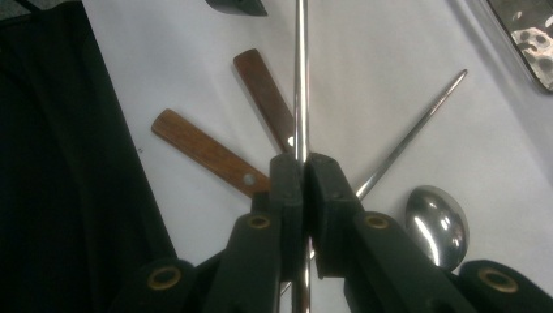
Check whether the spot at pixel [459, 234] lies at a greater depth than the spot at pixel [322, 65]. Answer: no
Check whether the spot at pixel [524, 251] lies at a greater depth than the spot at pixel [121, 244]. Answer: no
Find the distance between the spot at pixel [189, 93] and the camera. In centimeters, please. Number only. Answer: 16.8
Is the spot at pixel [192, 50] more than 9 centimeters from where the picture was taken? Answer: yes
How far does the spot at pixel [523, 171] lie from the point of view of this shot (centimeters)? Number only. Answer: 17.2
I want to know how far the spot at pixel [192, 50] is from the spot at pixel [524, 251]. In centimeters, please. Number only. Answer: 22.9
